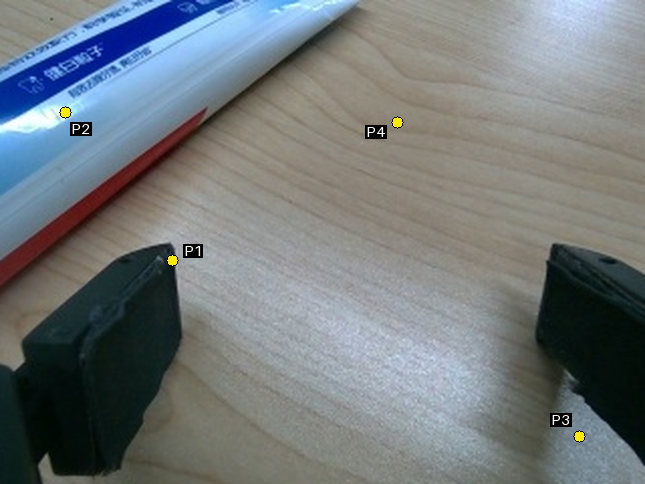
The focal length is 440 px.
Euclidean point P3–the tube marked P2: 0.13 m.
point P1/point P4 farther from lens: Point P4.
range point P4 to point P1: 0.08 m.
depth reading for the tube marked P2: 0.10 m.
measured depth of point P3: 0.09 m.
